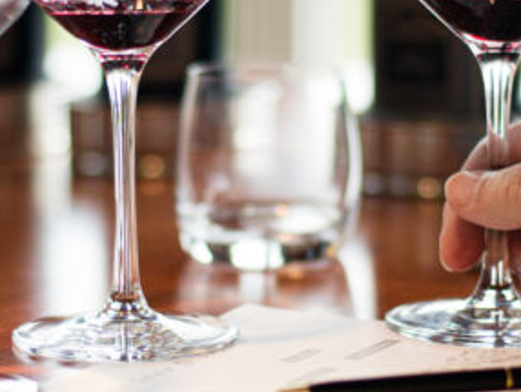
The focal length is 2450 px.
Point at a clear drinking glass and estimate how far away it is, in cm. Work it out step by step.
Pixel: (265, 165)
Edge pixels: (263, 268), (268, 66)
Size in pixels = sqrt((268 - 263)**2 + (268 - 66)**2) = 202 px
True size ~ 9.2 cm
Distance = focal length * true size / size in pixels = 2450 * 9.2 / 202 = 111.6 cm
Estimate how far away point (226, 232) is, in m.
1.10
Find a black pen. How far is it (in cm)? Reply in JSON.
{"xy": [480, 381], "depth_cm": 81.4}
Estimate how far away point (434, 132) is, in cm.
129.0
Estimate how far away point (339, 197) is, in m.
1.12
